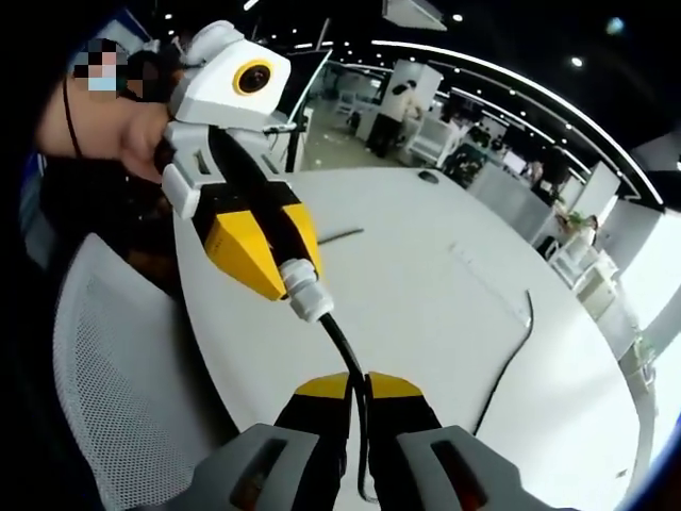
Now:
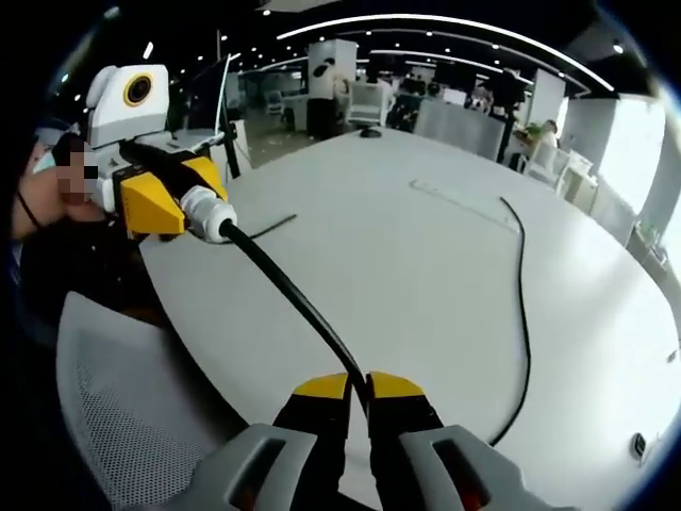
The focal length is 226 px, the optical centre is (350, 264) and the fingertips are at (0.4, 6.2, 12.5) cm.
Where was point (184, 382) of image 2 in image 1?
[181, 362]
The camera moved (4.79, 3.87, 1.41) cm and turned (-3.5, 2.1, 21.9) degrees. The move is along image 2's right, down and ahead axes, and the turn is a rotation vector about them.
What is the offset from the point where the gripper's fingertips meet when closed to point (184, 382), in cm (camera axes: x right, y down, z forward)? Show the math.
In image 1: (181, 362)
Lens distortion: too large to triangulate
Depth by eye ≈ 20.3 cm
Right of the camera ≈ -21.5 cm
Down from the camera ≈ 15.4 cm
From the fingertips = (right, down, depth) - fingertips = (-21.5, 15.4, 20.3) - (0.4, 6.2, 12.5) = (-21.9, 9.2, 7.8) cm
Between the fingers? no
